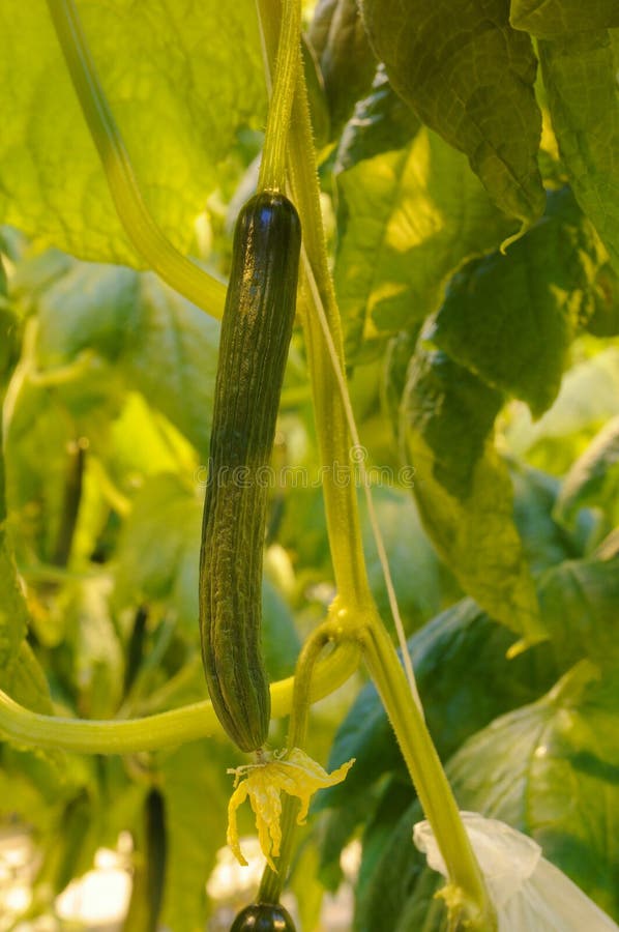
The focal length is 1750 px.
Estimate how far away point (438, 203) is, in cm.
95.8
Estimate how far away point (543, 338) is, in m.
1.01
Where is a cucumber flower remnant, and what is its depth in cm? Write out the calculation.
Pixel: (270, 793)
Endpoints: (228, 842), (353, 759)
Size in pixels = √((353 - 228)² + (842 - 759)²) = 150 px
True size ≈ 5.9 cm
Depth = focal length · true size / size in pixels = 1750 · 5.9 / 150 = 68.8 cm
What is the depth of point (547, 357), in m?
1.01
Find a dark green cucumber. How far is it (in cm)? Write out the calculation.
Pixel: (245, 461)
Endpoints: (229, 734), (266, 192)
Size in pixels = √((266 - 229)² + (734 - 192)²) = 543 px
True size ≈ 20.7 cm
Depth = focal length · true size / size in pixels = 1750 · 20.7 / 543 = 66.7 cm
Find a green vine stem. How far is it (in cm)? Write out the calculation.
Pixel: (295, 741)
Endpoints: (272, 901), (322, 623)
Size in pixels = √((322 - 272)² + (901 - 623)²) = 282 px
True size ≈ 11.7 cm
Depth = focal length · true size / size in pixels = 1750 · 11.7 / 282 = 72.6 cm
